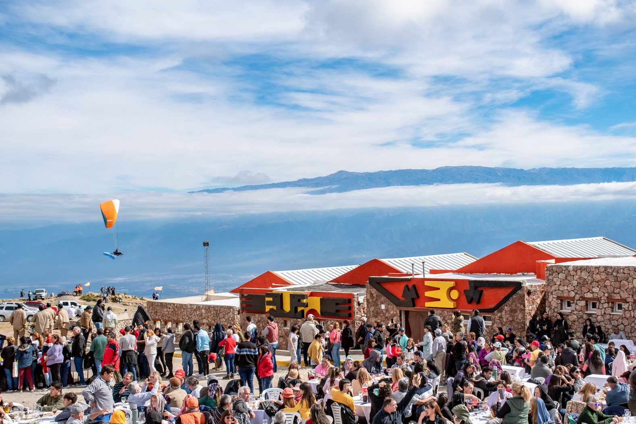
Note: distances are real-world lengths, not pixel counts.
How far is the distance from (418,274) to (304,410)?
20.3 m

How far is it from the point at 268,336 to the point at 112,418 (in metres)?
8.38

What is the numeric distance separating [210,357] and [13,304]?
29.7 metres

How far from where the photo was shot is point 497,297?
857 inches

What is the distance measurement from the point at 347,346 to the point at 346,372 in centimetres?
608

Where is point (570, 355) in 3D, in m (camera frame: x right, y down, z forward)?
(5.75, 3.27, 13.92)

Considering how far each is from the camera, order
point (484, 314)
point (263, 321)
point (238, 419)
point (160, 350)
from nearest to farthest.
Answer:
1. point (238, 419)
2. point (160, 350)
3. point (484, 314)
4. point (263, 321)

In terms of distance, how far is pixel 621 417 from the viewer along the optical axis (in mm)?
9843

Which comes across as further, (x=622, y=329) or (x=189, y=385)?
(x=622, y=329)

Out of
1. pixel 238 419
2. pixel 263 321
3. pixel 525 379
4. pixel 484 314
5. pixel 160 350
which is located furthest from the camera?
pixel 263 321

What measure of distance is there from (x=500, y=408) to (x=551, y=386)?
2236mm

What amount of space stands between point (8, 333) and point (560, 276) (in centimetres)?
2756

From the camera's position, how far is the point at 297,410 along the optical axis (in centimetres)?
1043

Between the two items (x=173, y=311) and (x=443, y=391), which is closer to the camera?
(x=443, y=391)

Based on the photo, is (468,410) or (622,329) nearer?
(468,410)

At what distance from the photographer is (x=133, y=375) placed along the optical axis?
12.1 meters

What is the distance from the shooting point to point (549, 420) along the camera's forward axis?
9.38 meters

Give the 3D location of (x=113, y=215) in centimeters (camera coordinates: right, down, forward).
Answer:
(-1326, 23, 3933)

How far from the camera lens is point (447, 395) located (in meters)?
12.2

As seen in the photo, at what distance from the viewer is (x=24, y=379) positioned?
1620 cm

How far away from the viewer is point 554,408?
9.87 meters

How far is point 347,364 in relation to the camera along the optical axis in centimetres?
1356

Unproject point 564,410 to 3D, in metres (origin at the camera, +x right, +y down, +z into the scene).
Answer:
(4.30, 3.47, 10.66)
